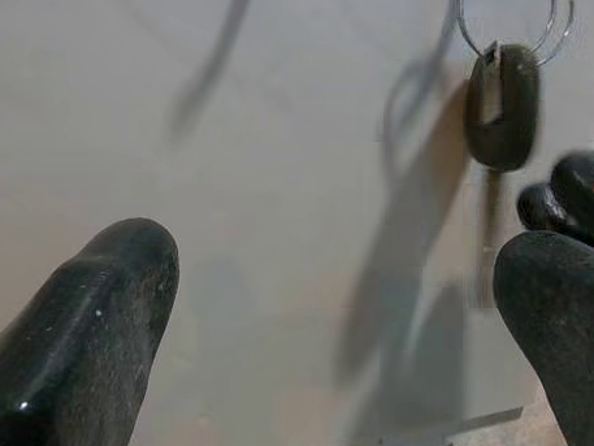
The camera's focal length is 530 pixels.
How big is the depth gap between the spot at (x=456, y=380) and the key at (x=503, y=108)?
Approx. 1.9 in
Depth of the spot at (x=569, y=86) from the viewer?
Approx. 6.8 in
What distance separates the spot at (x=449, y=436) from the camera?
Approx. 8.3 in
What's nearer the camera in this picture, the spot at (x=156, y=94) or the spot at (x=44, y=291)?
The spot at (x=44, y=291)
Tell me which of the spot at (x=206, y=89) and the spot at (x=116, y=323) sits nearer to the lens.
The spot at (x=116, y=323)
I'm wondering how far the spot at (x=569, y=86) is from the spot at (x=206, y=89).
Approx. 4.7 in
